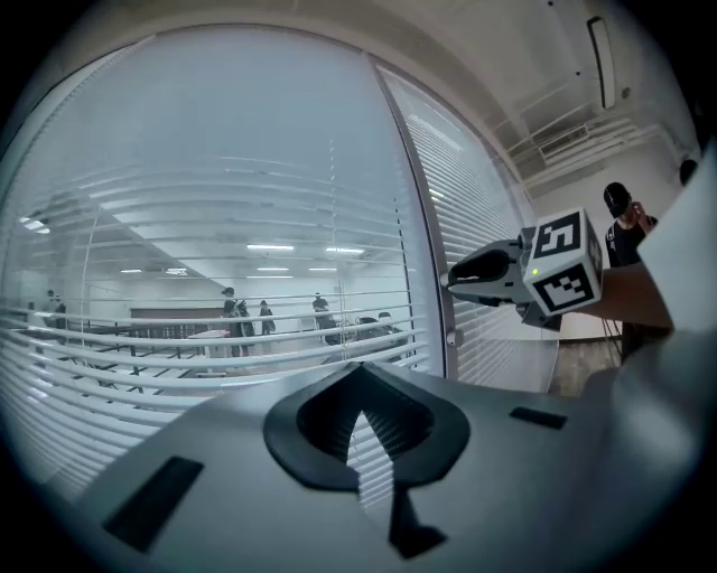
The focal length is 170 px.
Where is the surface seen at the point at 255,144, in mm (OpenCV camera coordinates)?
(-143, -194, 172)

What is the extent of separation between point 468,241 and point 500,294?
10.05 inches

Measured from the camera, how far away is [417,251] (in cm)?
27.6

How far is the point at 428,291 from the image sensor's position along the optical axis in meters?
0.267

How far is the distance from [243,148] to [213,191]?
7.9 centimetres

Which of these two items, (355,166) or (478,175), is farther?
(478,175)

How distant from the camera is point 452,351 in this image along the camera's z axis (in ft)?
0.834

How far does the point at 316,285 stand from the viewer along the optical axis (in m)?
0.199

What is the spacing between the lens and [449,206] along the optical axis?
0.356 m

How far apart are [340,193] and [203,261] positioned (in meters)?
0.193

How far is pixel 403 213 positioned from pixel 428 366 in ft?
0.857

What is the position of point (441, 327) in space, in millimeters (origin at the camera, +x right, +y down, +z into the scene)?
(135, 70, 258)

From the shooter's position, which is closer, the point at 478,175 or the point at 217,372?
the point at 217,372

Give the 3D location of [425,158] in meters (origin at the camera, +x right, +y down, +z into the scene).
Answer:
(0.164, -0.317, 0.349)

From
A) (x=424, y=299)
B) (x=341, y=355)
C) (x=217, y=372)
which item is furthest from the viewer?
(x=424, y=299)

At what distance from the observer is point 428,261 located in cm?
27.3

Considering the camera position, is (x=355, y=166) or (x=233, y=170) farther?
(x=355, y=166)

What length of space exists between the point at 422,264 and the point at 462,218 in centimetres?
23.0

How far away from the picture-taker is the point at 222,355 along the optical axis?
13.5 centimetres

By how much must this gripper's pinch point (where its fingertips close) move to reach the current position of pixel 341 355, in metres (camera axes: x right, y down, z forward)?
(-0.030, 0.032, 0.085)

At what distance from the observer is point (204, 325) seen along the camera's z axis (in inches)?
5.27

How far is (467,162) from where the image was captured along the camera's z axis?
52.4 cm

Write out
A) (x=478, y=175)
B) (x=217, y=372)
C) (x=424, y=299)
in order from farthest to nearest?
(x=478, y=175), (x=424, y=299), (x=217, y=372)

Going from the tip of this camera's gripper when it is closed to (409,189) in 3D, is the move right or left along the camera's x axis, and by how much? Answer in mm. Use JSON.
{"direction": "right", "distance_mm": 87}

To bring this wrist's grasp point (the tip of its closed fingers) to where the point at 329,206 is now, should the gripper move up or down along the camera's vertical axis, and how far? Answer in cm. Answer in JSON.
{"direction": "up", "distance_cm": 16.1}

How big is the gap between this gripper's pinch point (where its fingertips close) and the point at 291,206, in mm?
198

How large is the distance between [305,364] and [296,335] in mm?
35
